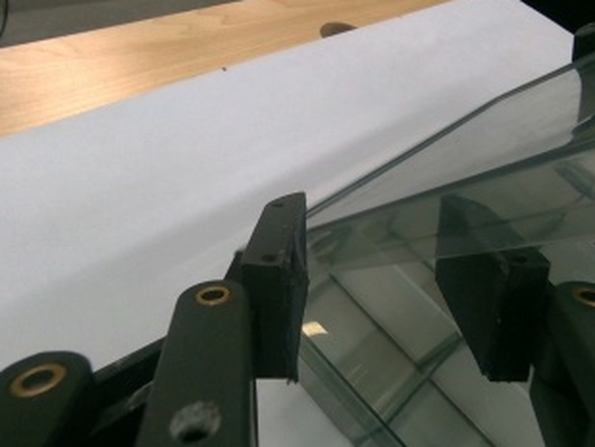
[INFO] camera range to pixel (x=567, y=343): 6.1 centimetres
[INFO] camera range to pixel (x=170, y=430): 4.8 centimetres
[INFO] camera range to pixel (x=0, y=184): 20.8 centimetres
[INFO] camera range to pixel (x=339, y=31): 39.3 centimetres
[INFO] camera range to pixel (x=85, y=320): 17.7 centimetres
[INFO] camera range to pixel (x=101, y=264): 19.3 centimetres
